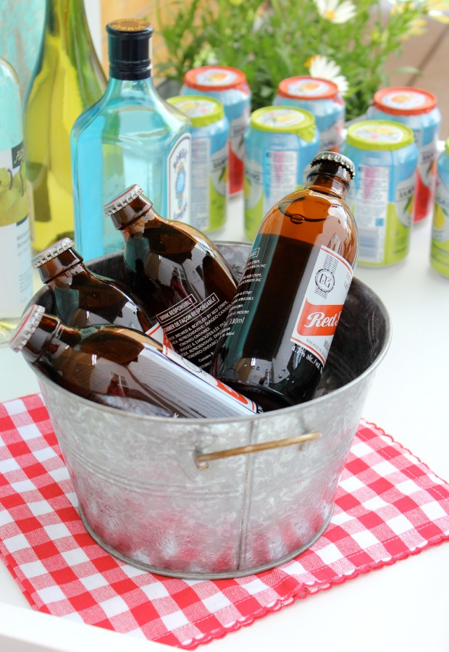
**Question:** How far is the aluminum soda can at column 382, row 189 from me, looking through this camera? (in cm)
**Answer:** 116.6 cm

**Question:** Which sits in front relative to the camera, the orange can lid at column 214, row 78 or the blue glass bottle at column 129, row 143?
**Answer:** the blue glass bottle

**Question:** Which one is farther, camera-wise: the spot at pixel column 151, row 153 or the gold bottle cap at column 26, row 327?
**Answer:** the spot at pixel column 151, row 153

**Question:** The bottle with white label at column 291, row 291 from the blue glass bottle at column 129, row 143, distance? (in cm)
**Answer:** 28.4 cm

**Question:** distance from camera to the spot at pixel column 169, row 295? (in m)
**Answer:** 0.920 m

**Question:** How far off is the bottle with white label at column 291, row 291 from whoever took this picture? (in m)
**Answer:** 0.860 m

